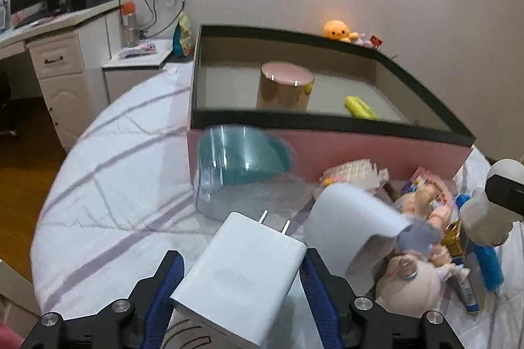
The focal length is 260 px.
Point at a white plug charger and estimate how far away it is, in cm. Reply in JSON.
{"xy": [239, 284], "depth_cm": 9.4}
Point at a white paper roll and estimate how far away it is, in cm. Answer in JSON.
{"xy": [353, 228], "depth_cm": 11.7}
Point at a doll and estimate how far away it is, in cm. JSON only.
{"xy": [416, 269], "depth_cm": 10.2}
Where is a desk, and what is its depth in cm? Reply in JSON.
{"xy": [50, 40], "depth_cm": 71.1}
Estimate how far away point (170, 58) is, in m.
1.109
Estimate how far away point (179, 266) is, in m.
0.108
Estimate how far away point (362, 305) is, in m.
0.072
